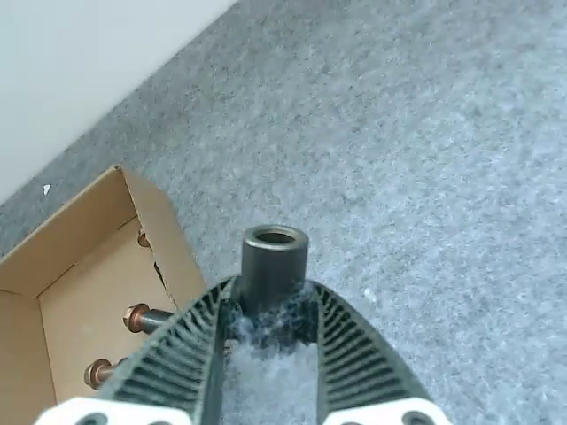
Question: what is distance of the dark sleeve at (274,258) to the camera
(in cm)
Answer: I'd say 10.7 centimeters.

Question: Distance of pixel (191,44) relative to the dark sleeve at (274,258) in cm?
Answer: It comes to 34.9 centimeters.

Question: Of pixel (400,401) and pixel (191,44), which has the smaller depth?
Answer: pixel (400,401)

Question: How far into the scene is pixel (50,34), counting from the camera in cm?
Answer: Maybe 33.6 centimeters.

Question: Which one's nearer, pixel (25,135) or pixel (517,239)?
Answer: Pixel (517,239) is closer to the camera.

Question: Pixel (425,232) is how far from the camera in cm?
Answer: That's 23.4 centimeters.

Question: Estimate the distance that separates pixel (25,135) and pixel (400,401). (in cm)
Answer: They're about 43.8 centimeters apart.

